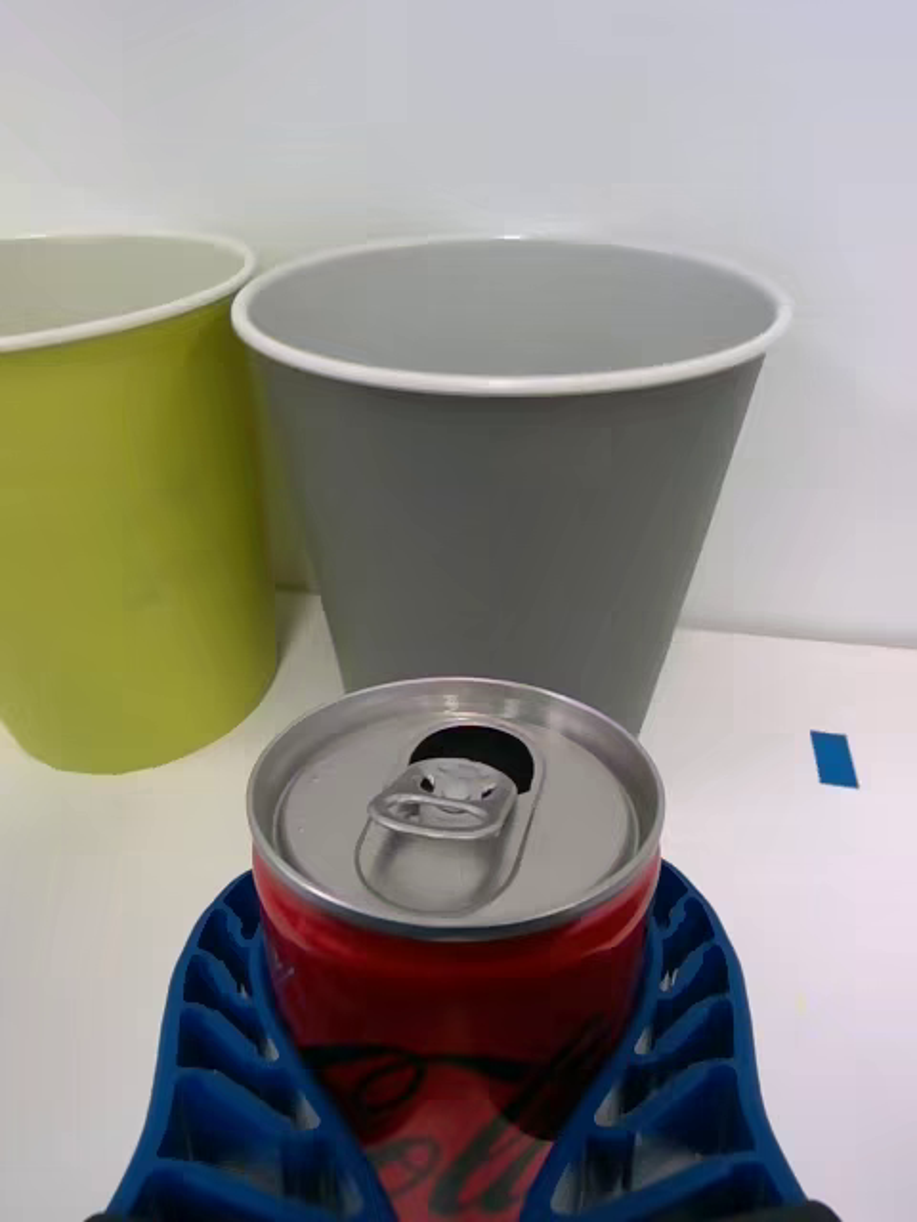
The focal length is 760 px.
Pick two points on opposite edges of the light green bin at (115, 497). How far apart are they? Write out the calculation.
Physical size ≈ 27.7 cm
Edge pixels: (139, 237), (139, 768)
Apparent size = 768 − 237 = 531 px
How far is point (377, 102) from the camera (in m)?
0.338
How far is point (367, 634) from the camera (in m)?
0.308
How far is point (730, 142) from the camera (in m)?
0.324
